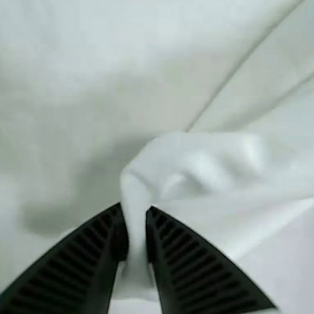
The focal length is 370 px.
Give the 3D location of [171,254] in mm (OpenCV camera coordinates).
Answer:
(4, 27, 102)

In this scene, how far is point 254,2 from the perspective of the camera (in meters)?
0.110

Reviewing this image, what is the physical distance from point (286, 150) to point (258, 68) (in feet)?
0.106

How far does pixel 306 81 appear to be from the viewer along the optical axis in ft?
0.410

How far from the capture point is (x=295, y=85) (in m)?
0.125

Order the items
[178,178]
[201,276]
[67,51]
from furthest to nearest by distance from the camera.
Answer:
[178,178]
[67,51]
[201,276]

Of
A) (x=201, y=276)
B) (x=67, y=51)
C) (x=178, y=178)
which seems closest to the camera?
(x=201, y=276)

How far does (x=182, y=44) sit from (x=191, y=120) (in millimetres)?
27

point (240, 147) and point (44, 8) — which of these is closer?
point (44, 8)

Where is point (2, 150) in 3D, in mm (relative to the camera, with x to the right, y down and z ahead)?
(-54, -2, 130)

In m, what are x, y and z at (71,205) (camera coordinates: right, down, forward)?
(-0.034, 0.019, 0.145)

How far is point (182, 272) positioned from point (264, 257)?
8.8 centimetres

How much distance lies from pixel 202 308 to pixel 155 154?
6.2 centimetres

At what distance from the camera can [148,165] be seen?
0.134 m

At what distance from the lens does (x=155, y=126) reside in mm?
130

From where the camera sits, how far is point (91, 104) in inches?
4.86

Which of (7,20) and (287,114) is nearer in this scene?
(7,20)

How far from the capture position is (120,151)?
0.438 feet

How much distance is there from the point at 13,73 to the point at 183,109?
2.21 inches

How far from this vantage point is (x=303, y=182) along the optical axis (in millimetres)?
141

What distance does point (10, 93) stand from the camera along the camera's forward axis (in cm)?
11.9

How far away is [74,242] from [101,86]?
0.164 feet
